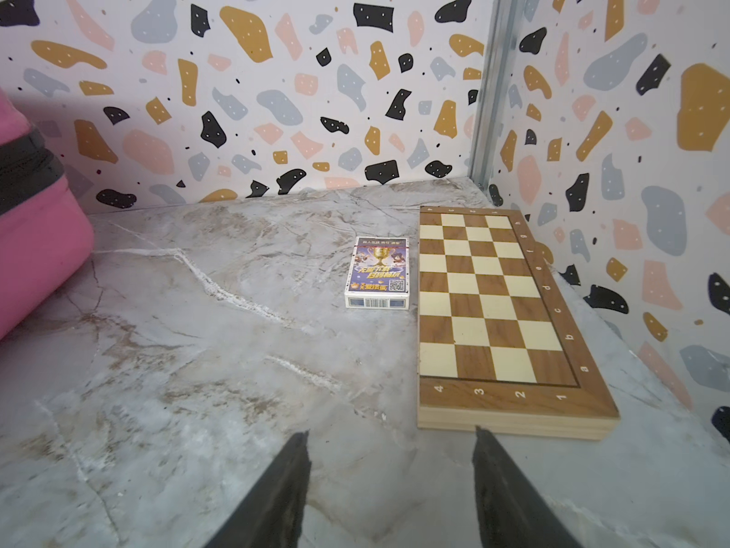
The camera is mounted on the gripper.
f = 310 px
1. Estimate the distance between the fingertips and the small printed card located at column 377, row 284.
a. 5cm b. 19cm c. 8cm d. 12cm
b.
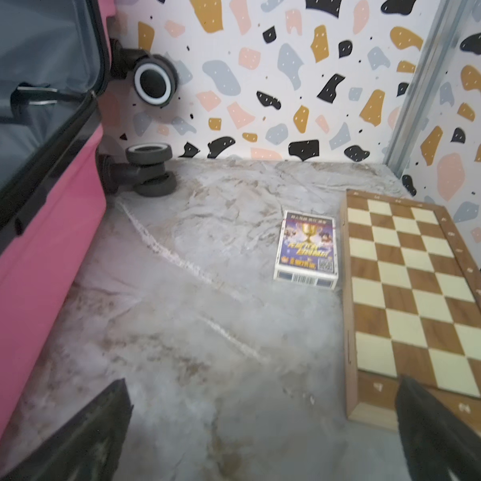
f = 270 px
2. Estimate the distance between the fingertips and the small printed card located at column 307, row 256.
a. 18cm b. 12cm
a.
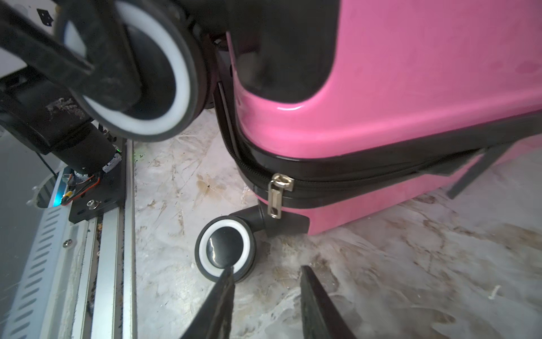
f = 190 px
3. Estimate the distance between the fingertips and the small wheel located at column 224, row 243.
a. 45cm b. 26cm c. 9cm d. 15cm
c.
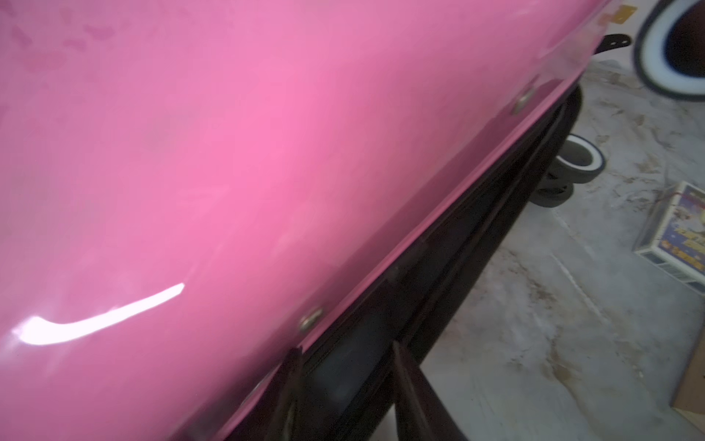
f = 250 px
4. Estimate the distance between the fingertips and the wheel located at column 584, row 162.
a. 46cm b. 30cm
b.
